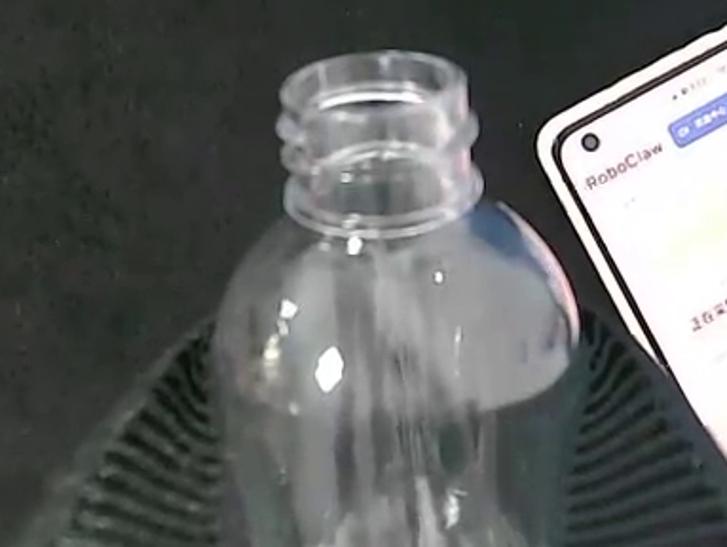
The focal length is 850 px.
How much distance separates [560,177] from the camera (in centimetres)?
23.2

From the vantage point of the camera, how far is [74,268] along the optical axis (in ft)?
0.760

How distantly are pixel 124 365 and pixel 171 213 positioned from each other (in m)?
0.041

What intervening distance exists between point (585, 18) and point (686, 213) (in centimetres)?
6.2

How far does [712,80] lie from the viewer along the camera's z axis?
0.233 m

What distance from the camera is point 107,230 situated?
23.2 cm

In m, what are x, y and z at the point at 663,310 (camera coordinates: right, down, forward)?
(0.084, 0.011, 0.233)

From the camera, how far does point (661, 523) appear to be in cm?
8.8

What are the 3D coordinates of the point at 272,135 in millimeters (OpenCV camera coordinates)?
(-24, -37, 231)

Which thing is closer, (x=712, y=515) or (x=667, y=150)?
(x=712, y=515)

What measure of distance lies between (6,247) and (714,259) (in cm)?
18.9

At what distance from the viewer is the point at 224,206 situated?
0.760ft

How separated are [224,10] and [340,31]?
0.031 metres

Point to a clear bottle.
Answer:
(382, 156)

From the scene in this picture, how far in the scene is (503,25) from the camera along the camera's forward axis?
231 millimetres

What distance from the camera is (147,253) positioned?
0.760 ft

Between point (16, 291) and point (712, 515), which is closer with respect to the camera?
point (712, 515)
